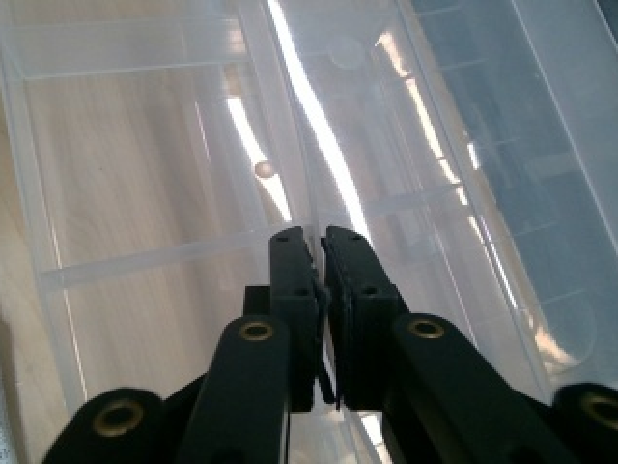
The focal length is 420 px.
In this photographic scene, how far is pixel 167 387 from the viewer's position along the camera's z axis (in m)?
0.250

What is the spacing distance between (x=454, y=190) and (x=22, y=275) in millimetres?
307

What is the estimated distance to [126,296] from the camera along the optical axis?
0.255 metres

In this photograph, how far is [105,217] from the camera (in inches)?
10.32

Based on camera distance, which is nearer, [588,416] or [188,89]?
[588,416]

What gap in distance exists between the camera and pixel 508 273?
334 mm

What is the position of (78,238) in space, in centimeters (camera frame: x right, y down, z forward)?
(-14.5, 0.4, 25.4)

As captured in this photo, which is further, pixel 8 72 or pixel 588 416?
pixel 8 72

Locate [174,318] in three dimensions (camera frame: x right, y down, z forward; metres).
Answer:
(-0.086, 0.055, 0.262)

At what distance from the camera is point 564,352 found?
1.090ft

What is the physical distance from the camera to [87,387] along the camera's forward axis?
0.236 m

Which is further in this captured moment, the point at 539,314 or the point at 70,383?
the point at 539,314

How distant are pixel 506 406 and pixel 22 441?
26.3 centimetres

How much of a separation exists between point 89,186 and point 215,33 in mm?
154

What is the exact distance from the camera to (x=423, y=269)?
1.032 ft

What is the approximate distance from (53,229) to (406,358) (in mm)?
254

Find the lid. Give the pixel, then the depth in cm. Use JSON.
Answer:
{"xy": [452, 116], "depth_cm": 34.9}

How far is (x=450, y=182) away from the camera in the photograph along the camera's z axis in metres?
0.337
